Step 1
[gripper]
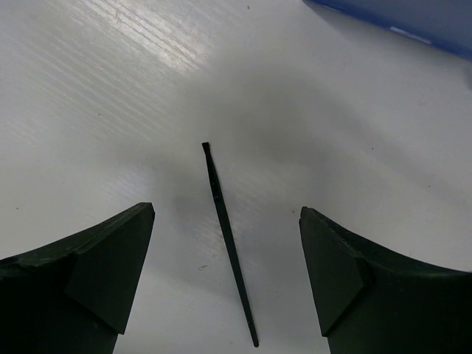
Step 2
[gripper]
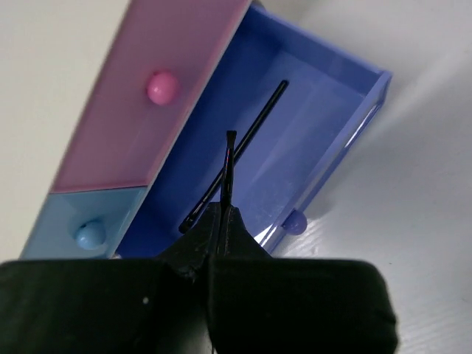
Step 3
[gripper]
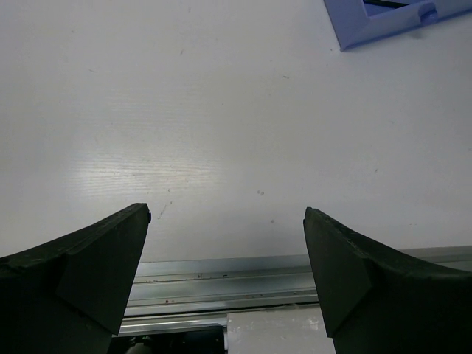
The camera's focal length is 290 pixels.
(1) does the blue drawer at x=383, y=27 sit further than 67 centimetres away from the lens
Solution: nope
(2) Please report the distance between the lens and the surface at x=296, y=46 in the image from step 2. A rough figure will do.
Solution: Roughly 22 centimetres.
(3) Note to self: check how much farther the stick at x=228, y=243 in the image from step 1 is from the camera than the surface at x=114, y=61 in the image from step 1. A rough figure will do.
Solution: My estimate is 4 centimetres.
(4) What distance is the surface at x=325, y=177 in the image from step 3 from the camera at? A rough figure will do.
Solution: I'd say 39 centimetres.
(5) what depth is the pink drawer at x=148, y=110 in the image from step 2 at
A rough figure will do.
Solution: About 17 centimetres from the camera.
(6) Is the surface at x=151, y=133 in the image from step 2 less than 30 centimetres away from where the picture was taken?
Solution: yep
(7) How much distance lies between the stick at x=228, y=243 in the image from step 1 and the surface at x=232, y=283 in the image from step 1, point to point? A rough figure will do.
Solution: I get 3 centimetres.
